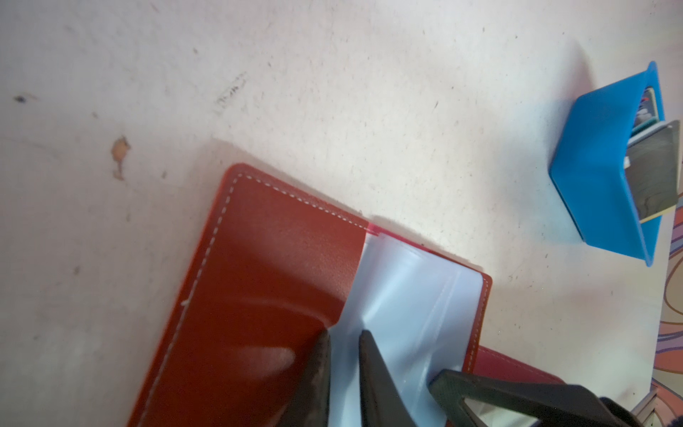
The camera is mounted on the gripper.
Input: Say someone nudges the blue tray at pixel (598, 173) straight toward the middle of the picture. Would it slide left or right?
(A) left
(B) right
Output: A
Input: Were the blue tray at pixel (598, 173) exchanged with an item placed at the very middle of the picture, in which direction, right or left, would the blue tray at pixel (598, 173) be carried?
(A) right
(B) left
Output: B
